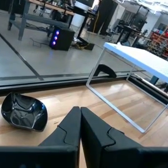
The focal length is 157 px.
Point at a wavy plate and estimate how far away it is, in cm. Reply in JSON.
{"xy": [24, 111], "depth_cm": 30.0}
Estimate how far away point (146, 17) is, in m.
4.07
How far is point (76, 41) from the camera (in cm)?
427.8
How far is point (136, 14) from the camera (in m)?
4.06
